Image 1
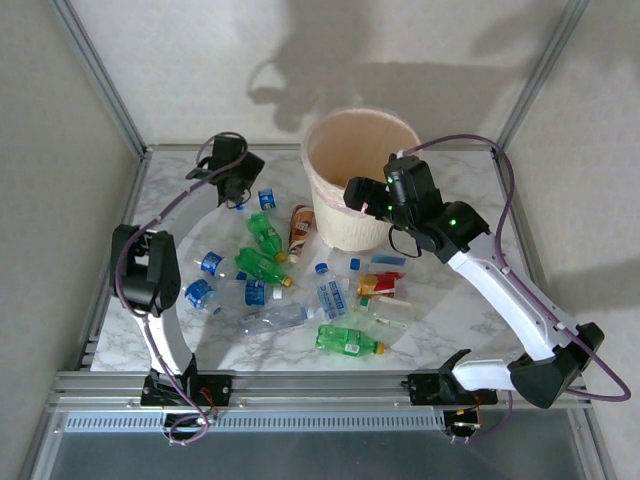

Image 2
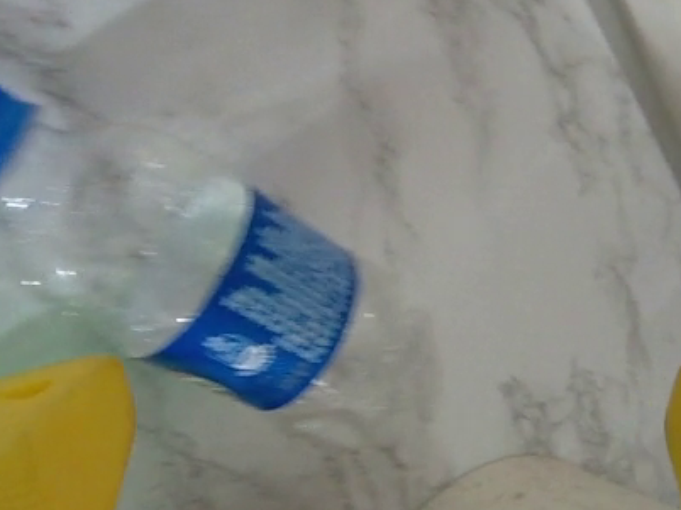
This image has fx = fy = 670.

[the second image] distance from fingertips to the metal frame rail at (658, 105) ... 342 mm
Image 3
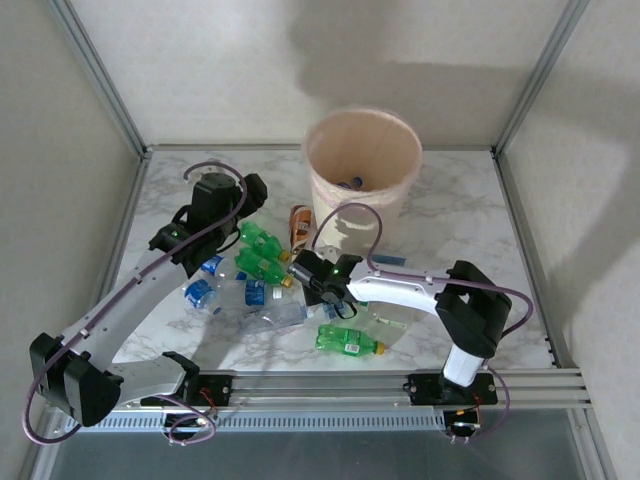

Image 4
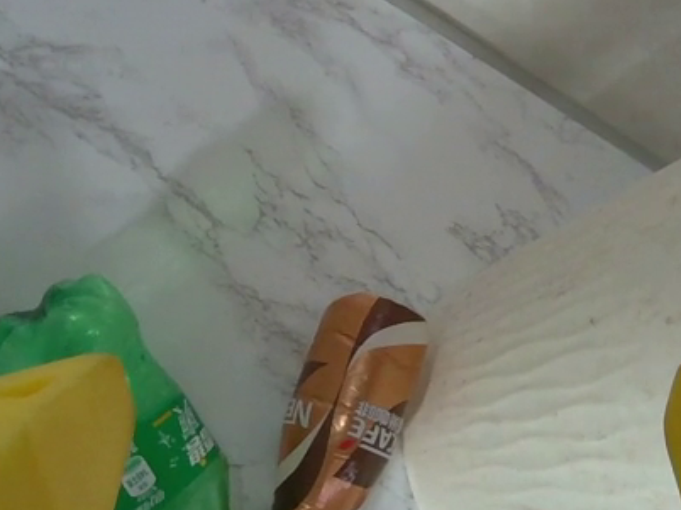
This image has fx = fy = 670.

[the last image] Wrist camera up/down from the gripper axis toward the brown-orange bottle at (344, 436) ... Down
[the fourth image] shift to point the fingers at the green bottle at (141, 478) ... 101 mm left and 153 mm down
